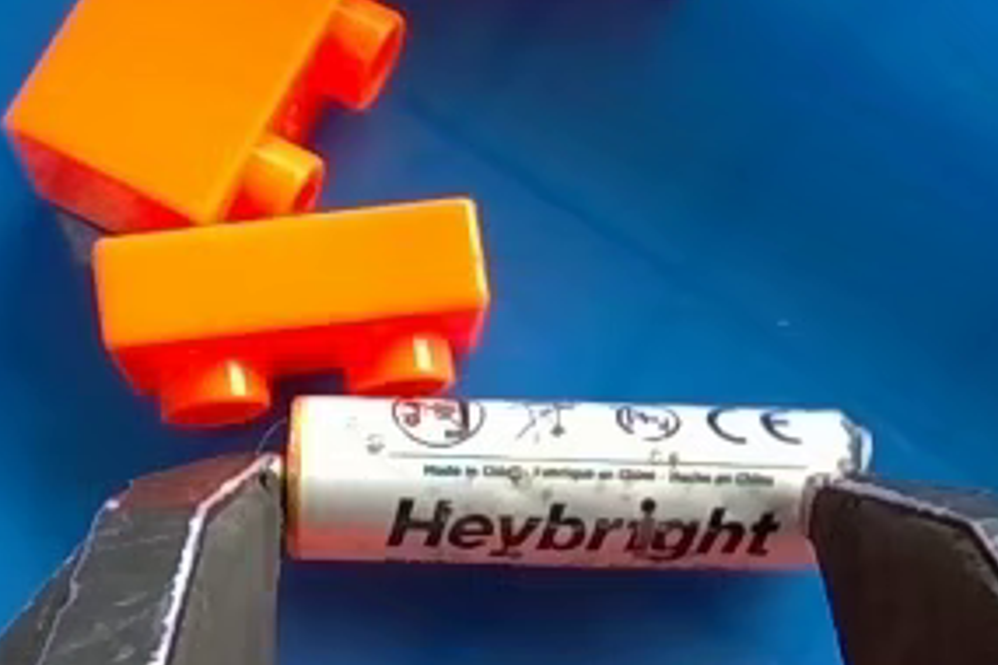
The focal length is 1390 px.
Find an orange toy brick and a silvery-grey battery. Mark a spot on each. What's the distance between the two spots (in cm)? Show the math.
Orange toy brick: pixel (225, 22), depth ~ 11.5 cm
Silvery-grey battery: pixel (393, 477), depth ~ 10.9 cm
Gap in the image plane ~ 4.1 cm
Depth gap = 11.5 - 10.9 = 0.6 cm
Total distance = sqrt(gap in the image plane**2 + depth gap**2) = sqrt(4.1**2 + 0.6**2) = 4.1 cm
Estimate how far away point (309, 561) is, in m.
0.120
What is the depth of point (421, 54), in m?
0.132
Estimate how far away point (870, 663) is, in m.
0.107
